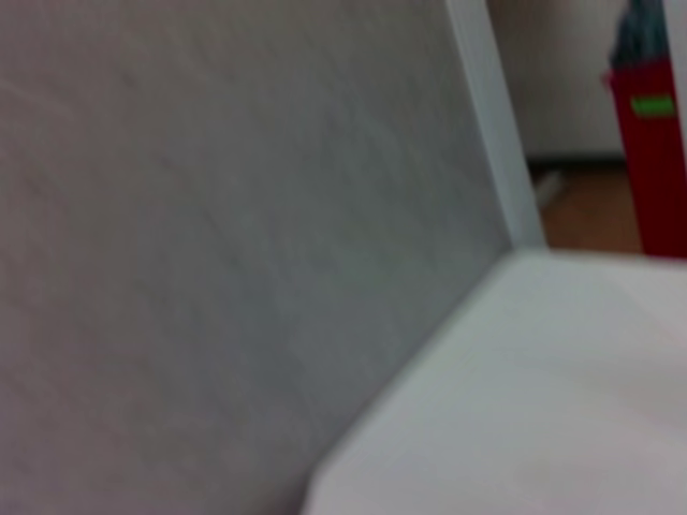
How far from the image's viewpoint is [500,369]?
0.70m

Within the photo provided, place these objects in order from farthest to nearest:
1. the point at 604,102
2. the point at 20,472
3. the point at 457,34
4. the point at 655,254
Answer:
the point at 604,102, the point at 655,254, the point at 457,34, the point at 20,472

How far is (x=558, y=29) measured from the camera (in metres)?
2.17

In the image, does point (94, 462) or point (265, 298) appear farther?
point (265, 298)

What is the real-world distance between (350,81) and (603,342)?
36.8 cm

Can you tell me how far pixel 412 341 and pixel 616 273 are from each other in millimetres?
255

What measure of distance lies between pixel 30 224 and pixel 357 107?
1.057ft

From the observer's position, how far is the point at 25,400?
1.388ft

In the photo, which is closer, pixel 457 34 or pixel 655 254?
pixel 457 34

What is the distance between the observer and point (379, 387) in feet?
2.32

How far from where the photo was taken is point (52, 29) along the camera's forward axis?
42.2cm

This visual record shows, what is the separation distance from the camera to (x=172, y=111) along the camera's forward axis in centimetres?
49.1

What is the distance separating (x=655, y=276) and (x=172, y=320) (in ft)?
1.76

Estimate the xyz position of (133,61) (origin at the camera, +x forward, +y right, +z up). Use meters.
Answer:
(0.462, -0.142, 0.139)

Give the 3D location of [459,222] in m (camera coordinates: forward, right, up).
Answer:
(0.765, 0.145, 0.044)

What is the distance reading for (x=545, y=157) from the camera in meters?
2.45

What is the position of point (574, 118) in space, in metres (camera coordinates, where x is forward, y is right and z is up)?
(2.308, 0.834, 0.498)

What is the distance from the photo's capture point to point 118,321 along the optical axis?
0.47 meters

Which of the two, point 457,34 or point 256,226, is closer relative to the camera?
point 256,226

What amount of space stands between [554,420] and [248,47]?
0.44 metres

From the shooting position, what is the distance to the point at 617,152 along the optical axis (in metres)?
2.27

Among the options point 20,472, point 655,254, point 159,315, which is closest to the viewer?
point 20,472

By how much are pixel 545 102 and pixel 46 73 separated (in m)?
2.18
